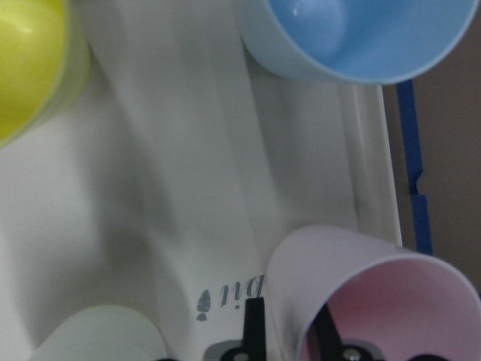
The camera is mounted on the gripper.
Give the horizontal offset in the image from the fingertips to the pale pink IKEA cup @ (x=398, y=299). Use centimetres. Roughly is fine. Answer: right: 5
Depth of the pale pink IKEA cup @ (x=398, y=299) from the viewer? Use centimetres. Roughly is fine. Just the number. Answer: 18
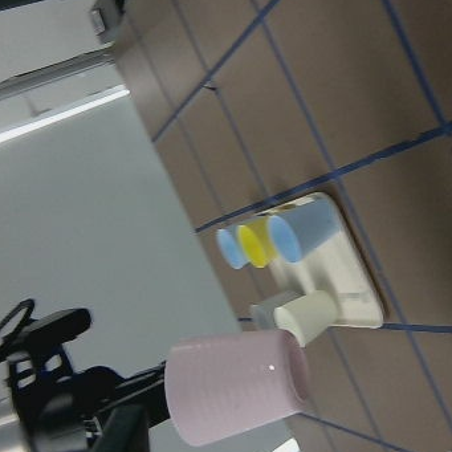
Give the horizontal offset in the image from the fingertips to the pale pink IKEA cup @ (x=229, y=383). Use centimetres. Roughly is fine. Answer: left: 5
Depth of the pale pink IKEA cup @ (x=229, y=383) from the viewer? Use centimetres. Roughly is fine. Just the number. Answer: 41
